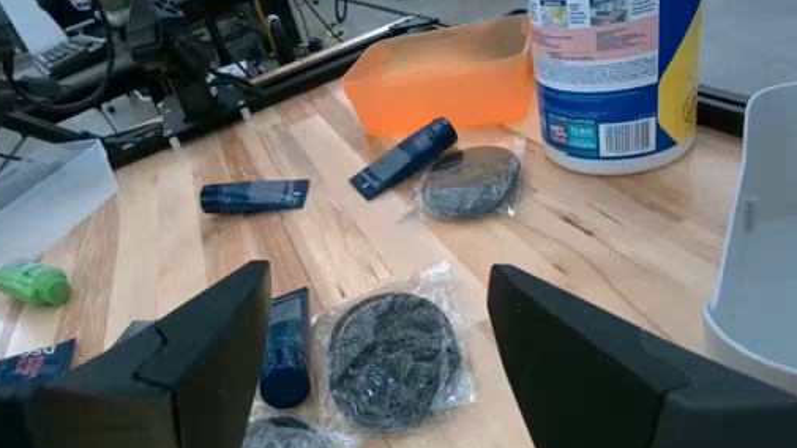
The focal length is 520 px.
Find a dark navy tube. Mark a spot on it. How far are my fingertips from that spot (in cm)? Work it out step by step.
Where the fingertips would meet: at (382, 284), depth ≈ 10.9 cm
Dark navy tube: at (414, 153), depth ≈ 46.1 cm
Forward = object depth − fingertip depth = 46.1 − 10.9 = 35.2 cm
Right of the fingertips ≈ 6.3 cm
Down from the fingertips ≈ -5.8 cm
Distance = √(forward² + right² + down²) = √(35.2² + 6.3² + (-5.8)²) = 36.2 cm
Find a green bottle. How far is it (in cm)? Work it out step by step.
Location: (32, 281)
Edges: (27, 301), (39, 263)
Apparent span = √((39 − 27)² + (301 − 263)²) = 40 px
True span ≈ 3.5 cm
Distance = focal length × true span / apparent span = 520 × 3.5 / 40 = 45.5 cm
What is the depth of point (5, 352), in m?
0.426
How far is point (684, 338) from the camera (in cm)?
25.5
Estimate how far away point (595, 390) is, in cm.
7.0
